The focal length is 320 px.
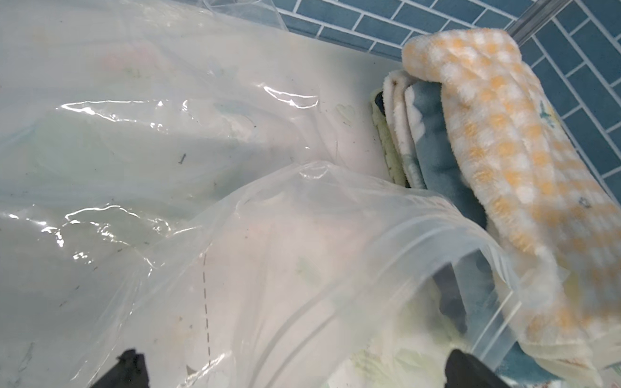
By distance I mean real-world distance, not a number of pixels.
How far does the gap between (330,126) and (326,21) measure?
0.21 metres

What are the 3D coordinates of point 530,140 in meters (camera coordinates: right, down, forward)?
(0.215, -0.050, 0.316)

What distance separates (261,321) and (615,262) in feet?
1.07

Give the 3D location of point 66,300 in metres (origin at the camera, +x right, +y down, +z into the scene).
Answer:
(-0.184, 0.074, 0.238)

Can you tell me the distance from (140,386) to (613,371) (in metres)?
0.69

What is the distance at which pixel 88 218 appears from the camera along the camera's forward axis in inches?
10.40

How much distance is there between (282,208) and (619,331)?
12.07 inches

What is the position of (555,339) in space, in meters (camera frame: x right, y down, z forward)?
(0.178, 0.098, 0.245)

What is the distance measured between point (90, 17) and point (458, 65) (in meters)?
0.40

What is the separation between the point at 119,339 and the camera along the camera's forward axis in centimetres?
24.3

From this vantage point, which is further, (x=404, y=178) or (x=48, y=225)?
(x=404, y=178)

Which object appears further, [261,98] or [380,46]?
[380,46]

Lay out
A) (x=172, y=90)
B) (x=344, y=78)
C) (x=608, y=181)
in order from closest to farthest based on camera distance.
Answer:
(x=172, y=90)
(x=344, y=78)
(x=608, y=181)

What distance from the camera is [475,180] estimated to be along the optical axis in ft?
0.96

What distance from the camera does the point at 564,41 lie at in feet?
1.99

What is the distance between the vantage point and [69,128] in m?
0.28

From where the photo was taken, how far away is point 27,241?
0.788 feet

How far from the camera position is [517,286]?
0.836 feet

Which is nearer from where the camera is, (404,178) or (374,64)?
(404,178)

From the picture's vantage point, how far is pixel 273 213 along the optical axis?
33.7cm

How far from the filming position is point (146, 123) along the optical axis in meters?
0.32

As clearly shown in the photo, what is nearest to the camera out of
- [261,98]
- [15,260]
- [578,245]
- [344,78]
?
[15,260]

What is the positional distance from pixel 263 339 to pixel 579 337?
241 mm
